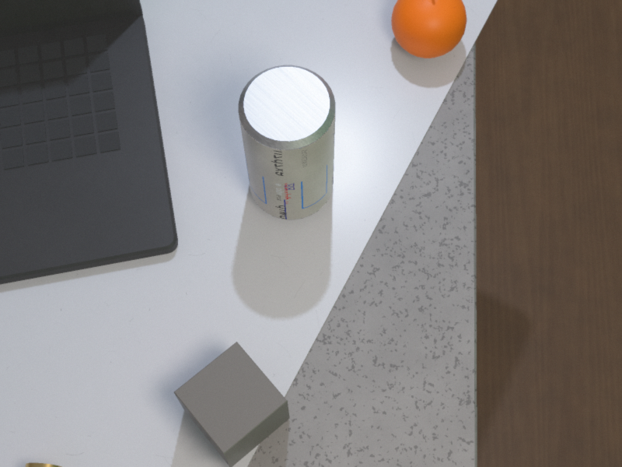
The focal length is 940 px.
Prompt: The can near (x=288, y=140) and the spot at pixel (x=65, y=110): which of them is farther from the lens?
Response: It's the spot at pixel (x=65, y=110).

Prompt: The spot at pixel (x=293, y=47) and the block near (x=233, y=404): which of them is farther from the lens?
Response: It's the spot at pixel (x=293, y=47).

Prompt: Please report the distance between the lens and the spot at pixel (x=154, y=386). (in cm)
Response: About 68.2 cm.

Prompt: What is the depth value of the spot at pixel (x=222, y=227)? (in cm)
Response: It's roughly 73.1 cm from the lens.

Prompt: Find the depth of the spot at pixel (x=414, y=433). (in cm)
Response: The spot at pixel (x=414, y=433) sits about 66.9 cm away.

